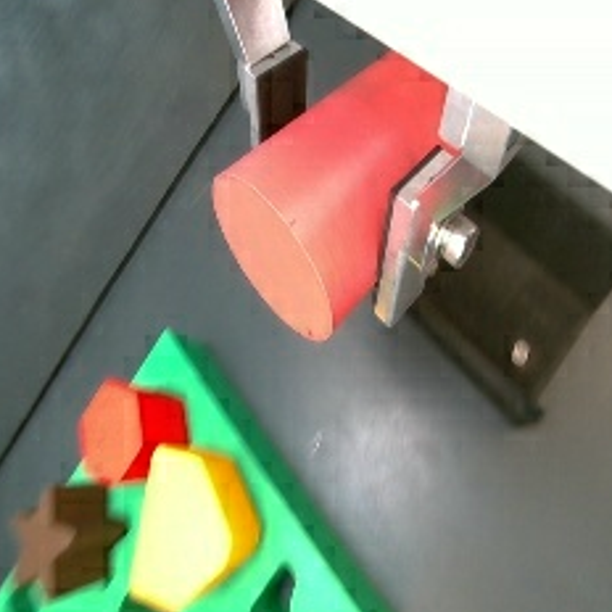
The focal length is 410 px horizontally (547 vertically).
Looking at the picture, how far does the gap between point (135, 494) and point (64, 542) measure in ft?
0.18

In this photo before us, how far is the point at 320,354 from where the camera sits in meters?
0.33

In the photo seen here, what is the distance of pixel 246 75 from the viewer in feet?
0.49

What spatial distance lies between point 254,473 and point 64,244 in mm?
253

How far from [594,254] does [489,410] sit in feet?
0.33

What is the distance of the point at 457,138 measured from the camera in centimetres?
10.9

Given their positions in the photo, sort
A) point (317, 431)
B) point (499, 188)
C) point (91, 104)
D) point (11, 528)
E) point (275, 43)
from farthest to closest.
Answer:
point (11, 528) > point (91, 104) > point (317, 431) > point (499, 188) > point (275, 43)

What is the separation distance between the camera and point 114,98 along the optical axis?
0.37 m

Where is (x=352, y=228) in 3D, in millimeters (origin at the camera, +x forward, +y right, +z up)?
(128, 14, 18)

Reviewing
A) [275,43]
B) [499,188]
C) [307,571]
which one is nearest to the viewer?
[275,43]

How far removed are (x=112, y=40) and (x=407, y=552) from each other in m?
0.39

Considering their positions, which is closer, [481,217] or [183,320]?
[481,217]

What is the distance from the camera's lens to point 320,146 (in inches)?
5.28

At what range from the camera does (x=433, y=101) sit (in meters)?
0.15

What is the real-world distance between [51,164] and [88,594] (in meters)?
0.27

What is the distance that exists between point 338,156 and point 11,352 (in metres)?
0.40

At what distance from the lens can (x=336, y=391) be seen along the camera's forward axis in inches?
12.66

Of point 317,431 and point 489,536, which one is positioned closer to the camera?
point 489,536

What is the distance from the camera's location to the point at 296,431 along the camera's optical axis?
0.33 meters

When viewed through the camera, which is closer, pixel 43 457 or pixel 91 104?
pixel 91 104

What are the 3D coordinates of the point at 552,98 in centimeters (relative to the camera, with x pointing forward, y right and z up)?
(6.2, 3.7, 2.3)

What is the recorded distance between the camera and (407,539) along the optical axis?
286 mm

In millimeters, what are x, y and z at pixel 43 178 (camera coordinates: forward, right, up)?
(365, -233, 85)
